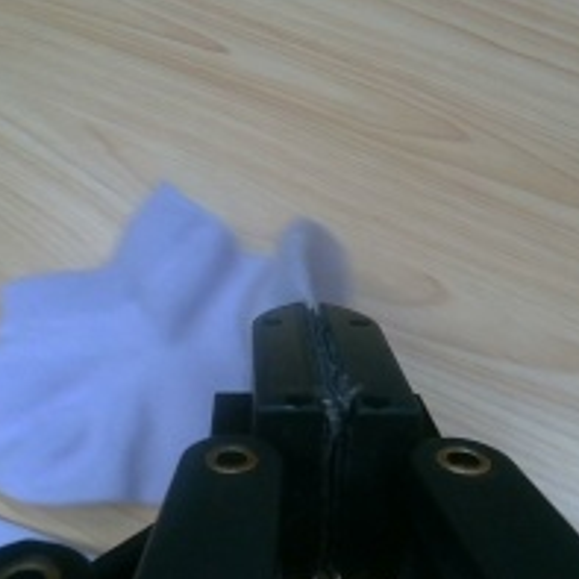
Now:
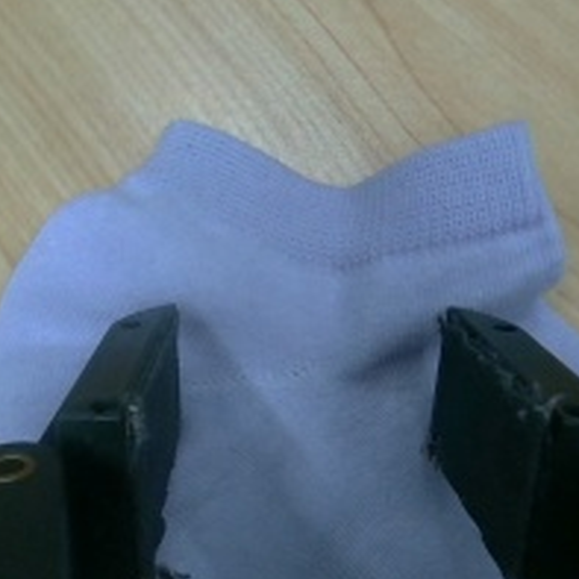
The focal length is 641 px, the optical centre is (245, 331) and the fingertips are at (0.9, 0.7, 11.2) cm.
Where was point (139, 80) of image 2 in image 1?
out of view
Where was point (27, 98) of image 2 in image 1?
out of view
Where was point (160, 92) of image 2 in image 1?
[2, 238]
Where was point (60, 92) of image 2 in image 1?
out of view
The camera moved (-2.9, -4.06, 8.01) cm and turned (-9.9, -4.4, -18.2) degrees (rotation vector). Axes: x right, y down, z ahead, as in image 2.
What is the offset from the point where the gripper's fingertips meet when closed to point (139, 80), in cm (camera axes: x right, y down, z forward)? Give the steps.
Same point in image 1: out of view, so can't triangulate
Depth: about 13.1 cm
Right of the camera = (x - centre x) * depth / focal length = (139 - 245) * 13.1 / 641 = -2.2 cm
Down from the camera = (y - centre y) * depth / focal length = (80 - 331) * 13.1 / 641 = -5.1 cm
Offset = (right, down, depth) - fingertips = (-2.2, -5.1, 13.1) - (0.9, 0.7, 11.2) = (-3.1, -5.8, 1.9) cm
If I closed now, would that point be between the fingertips? no
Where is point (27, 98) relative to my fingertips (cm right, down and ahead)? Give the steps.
Same point in image 1: out of view, so can't triangulate
Depth: about 12.9 cm
Right of the camera = (x - centre x) * depth / focal length = (27 - 245) * 12.9 / 641 = -4.4 cm
Down from the camera = (y - centre y) * depth / focal length = (98 - 331) * 12.9 / 641 = -4.7 cm
Offset = (right, down, depth) - fingertips = (-4.4, -4.7, 12.9) - (0.9, 0.7, 11.2) = (-5.3, -5.4, 1.7) cm
If I closed now, would that point be between the fingertips? no
